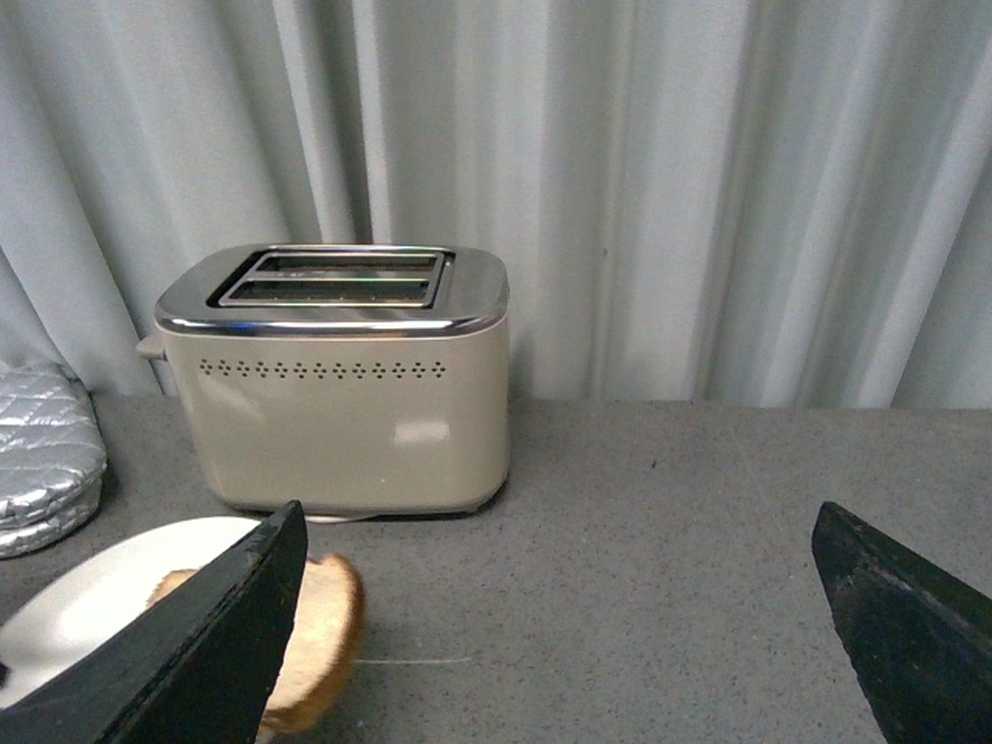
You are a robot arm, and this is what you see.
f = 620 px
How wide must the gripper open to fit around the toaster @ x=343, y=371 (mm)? Best guess: 236 millimetres.
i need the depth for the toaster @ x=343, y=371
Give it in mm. 419 millimetres.
